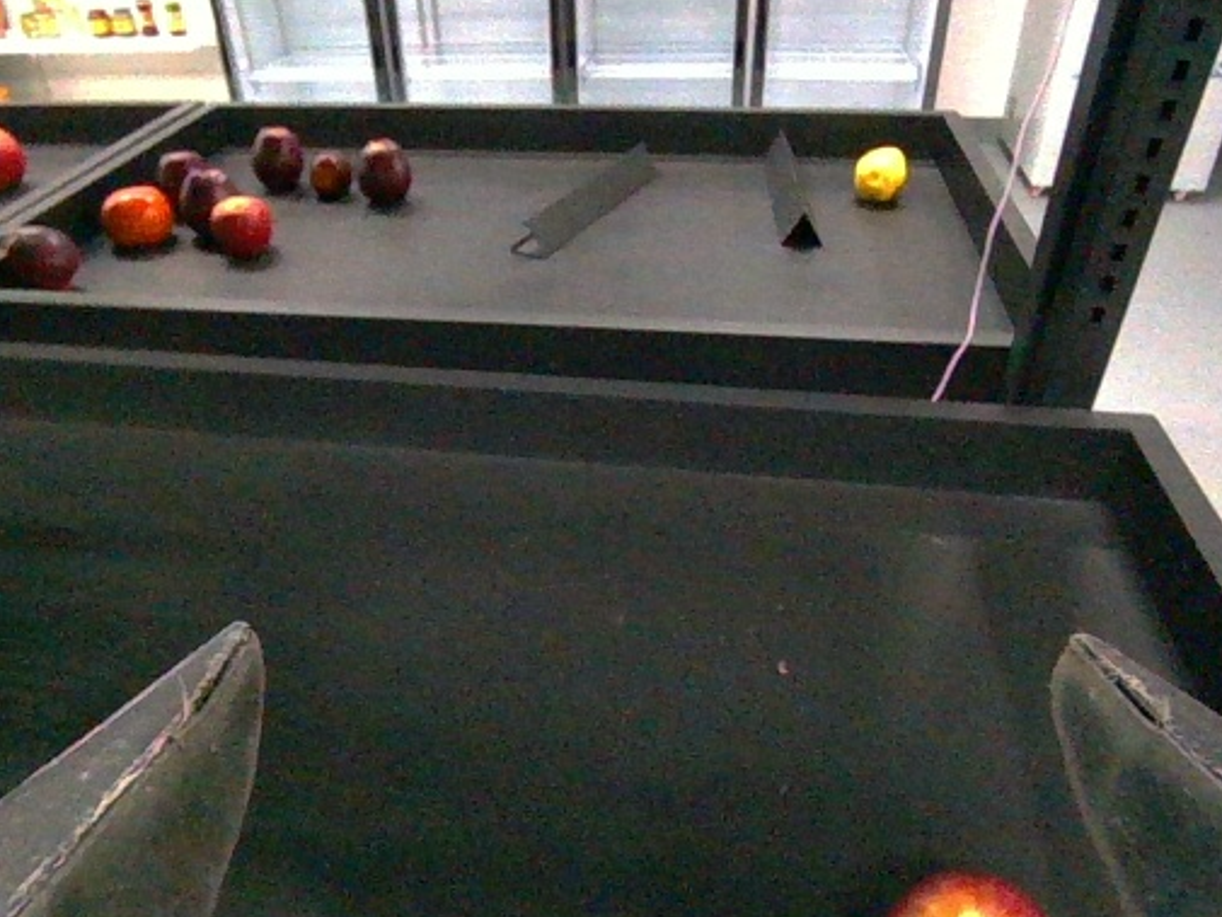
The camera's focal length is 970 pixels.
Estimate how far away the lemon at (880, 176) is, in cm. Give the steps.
Real span ≈ 8.5 cm
Endpoints: (880, 146), (880, 206)
Apparent span = 206 − 146 = 60 px
Depth = focal length × real span ÷ apparent span = 970 × 8.5 ÷ 60 = 137.4 cm
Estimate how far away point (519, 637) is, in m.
0.669
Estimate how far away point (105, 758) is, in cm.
7.5
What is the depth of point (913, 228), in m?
1.275
